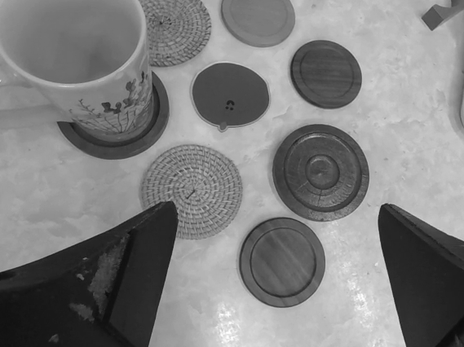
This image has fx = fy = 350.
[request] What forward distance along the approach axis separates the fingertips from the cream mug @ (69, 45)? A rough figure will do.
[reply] 18 cm.
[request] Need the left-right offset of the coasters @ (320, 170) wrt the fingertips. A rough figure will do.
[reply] Right: 5 cm.
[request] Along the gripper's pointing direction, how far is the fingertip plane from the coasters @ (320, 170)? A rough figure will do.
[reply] 17 cm.
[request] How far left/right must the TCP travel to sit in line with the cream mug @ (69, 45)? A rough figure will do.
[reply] Left: 17 cm.
